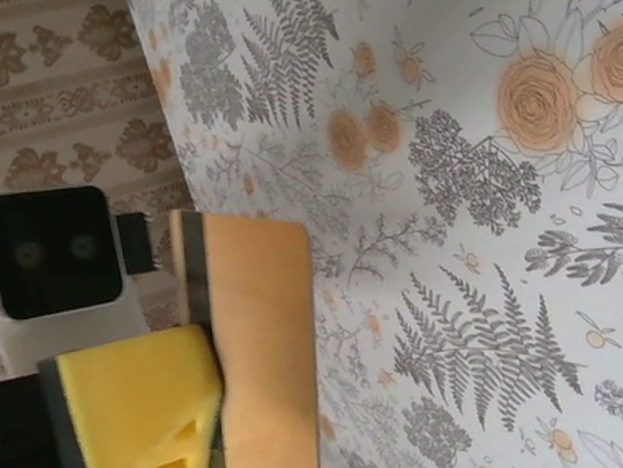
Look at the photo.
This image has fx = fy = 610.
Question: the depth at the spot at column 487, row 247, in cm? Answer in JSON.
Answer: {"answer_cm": 31.3}

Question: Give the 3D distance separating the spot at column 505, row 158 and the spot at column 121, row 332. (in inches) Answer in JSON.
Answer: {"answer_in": 7.4}

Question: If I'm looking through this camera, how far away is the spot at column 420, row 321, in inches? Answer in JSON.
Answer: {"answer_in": 15.1}

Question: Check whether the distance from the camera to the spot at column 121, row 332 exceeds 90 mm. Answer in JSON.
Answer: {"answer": true}

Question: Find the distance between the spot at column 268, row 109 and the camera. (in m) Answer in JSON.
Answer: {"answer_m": 0.471}

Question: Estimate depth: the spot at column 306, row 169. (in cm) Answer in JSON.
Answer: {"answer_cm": 45.0}

